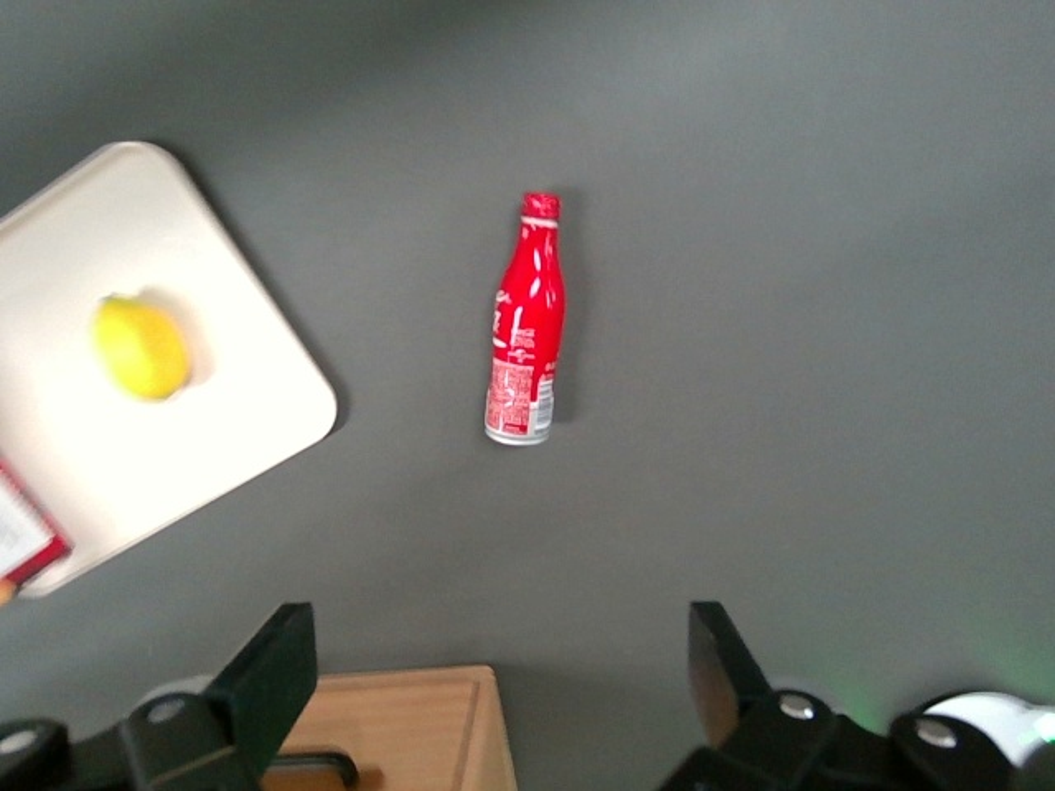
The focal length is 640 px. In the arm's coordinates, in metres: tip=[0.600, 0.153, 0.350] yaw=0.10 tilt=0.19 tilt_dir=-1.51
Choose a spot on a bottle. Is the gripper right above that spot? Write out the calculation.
Bottle: at (529, 300)
Going straight down, the gripper lands at: (525, 337)
Offset right in the picture ≈ 0.003 m
Offset up in the picture ≈ 0.025 m
Picture right, in the arm's axes = (cos(yaw), sin(yaw)) = (cos(0.10), sin(0.10)) = (0.995, 0.100)
Picture up, in the arm's axes = (-sin(yaw), cos(yaw)) = (-0.100, 0.995)
Move = offset right × picture right + offset up × picture up = 0.003 × (0.995, 0.100) + 0.025 × (-0.100, 0.995) = (0.000, 0.025) m
Target = tip + move = (0.600, 0.153) + (0.000, 0.025) = (0.600, 0.178) m
Distance to move = √(0.000² + 0.025²) = 0.025 m
Lined up (within 0.02 m)? 0.025 ≥ 0.02, so no
